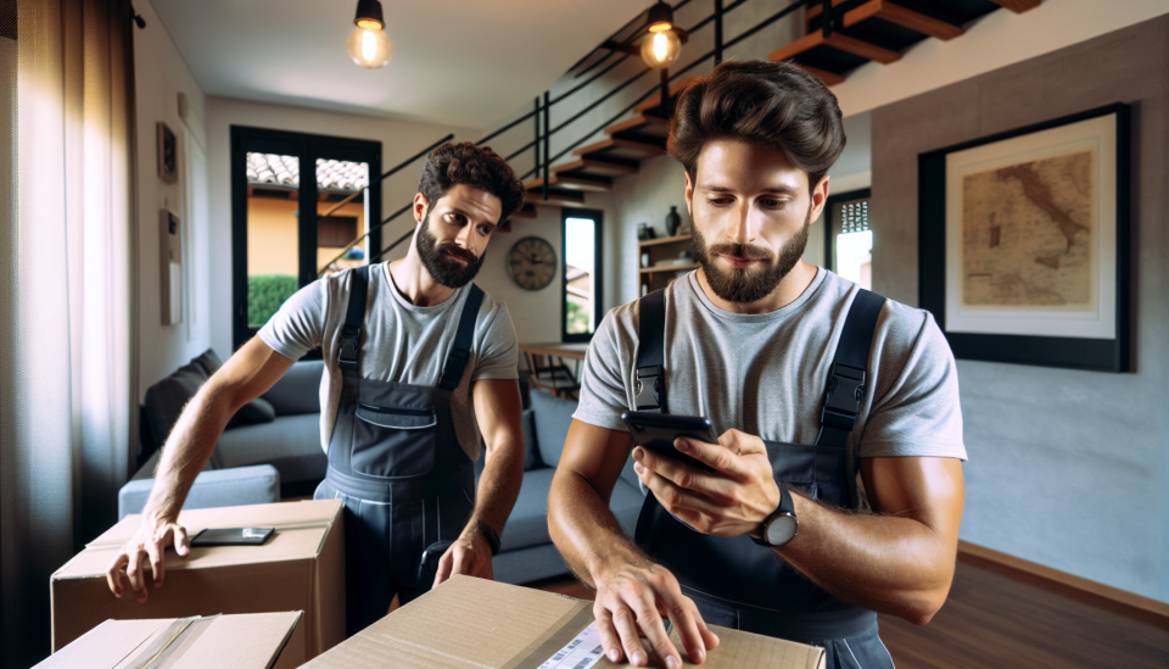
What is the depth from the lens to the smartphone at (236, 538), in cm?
116.9
